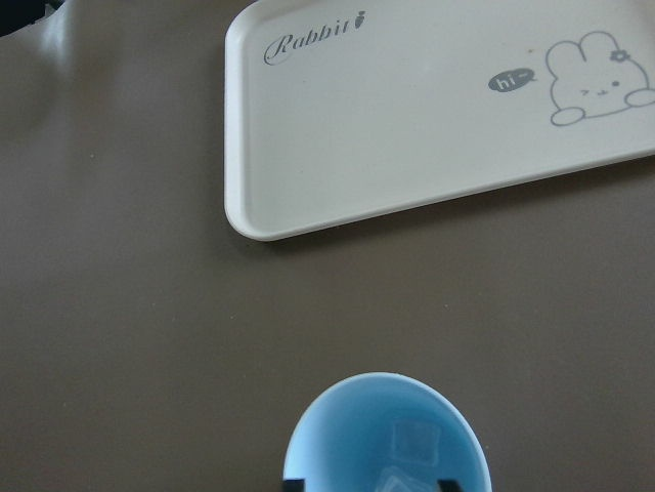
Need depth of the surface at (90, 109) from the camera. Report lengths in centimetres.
43.7 centimetres
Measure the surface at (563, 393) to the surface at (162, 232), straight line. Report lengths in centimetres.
28.2 centimetres
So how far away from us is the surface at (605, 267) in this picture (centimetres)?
25.0 centimetres
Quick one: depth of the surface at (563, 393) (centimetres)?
23.5 centimetres
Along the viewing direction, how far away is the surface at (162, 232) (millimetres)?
355 millimetres
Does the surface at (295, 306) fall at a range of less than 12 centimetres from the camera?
no
